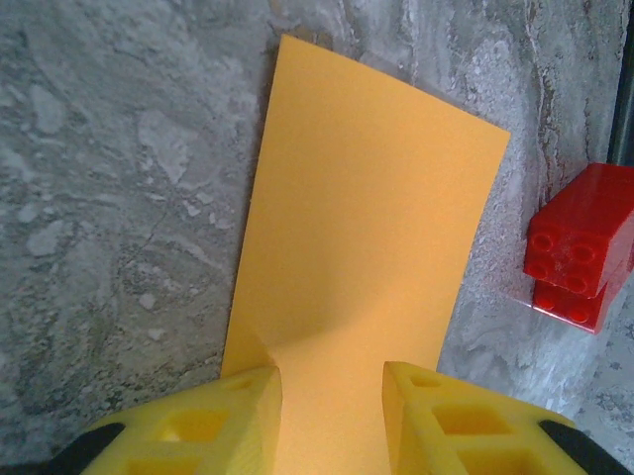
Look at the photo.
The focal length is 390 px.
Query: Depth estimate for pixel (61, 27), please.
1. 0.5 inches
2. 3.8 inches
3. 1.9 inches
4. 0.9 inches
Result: 3. 1.9 inches
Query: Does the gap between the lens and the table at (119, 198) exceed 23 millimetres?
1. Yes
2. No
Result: 1. Yes
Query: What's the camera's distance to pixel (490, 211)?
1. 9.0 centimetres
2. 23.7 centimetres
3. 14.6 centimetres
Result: 3. 14.6 centimetres
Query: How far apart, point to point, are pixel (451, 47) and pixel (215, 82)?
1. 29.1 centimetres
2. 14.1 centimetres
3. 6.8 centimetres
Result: 3. 6.8 centimetres
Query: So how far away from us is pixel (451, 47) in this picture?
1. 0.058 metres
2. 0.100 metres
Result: 2. 0.100 metres
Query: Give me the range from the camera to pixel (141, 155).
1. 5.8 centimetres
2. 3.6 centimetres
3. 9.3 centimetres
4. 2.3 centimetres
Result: 1. 5.8 centimetres
